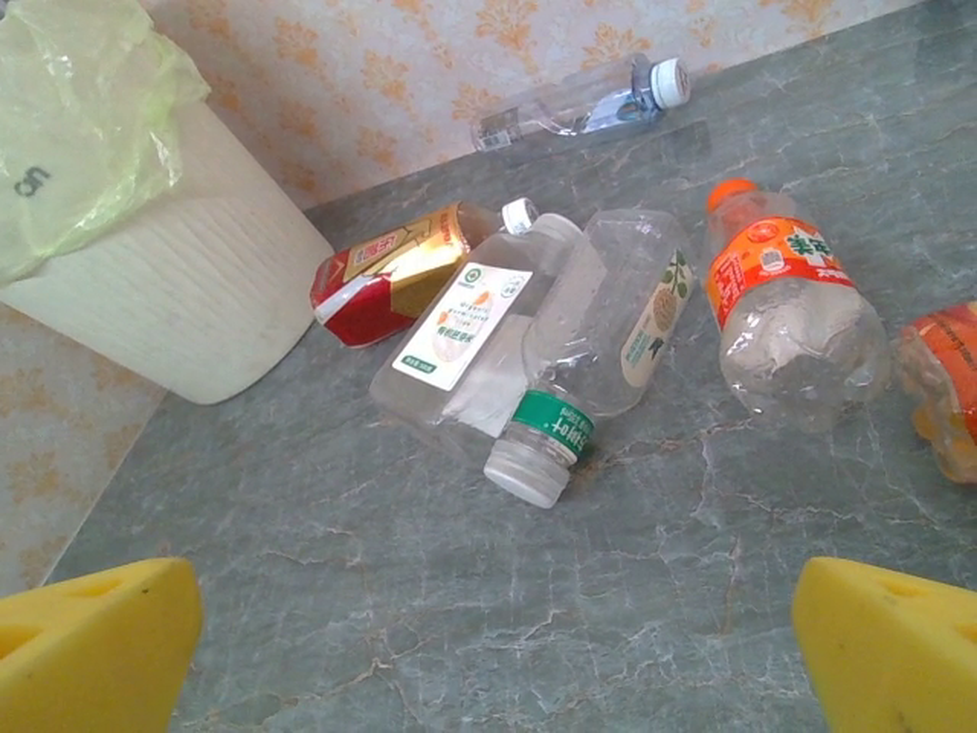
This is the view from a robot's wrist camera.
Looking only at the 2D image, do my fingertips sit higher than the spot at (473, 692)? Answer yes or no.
Yes.

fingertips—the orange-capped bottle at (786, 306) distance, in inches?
Something like 7.7 inches.

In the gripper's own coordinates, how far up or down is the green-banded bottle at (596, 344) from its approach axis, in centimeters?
The up/down offset of the green-banded bottle at (596, 344) from the tool axis, in the tool frame, is 4.8 centimeters down.

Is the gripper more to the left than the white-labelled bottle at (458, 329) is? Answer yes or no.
no

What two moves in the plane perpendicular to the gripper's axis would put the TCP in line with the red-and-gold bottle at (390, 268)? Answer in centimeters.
Aligning the claw with the red-and-gold bottle at (390, 268) in the tool frame takes 7.5 centimeters to the left and 5.4 centimeters down.

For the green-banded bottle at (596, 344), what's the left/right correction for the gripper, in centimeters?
Estimate: 4.9 centimeters to the right.

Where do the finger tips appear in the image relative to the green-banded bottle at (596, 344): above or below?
The finger tips appear below the green-banded bottle at (596, 344) in the image.

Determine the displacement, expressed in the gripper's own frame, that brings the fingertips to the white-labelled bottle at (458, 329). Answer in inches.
It's 0.9 inches to the left, 2.6 inches down and 10.4 inches forward in the gripper's frame.

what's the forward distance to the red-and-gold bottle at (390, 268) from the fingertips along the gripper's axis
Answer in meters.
Approximately 0.345 meters.

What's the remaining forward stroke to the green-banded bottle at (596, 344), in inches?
Around 7.8 inches to go.

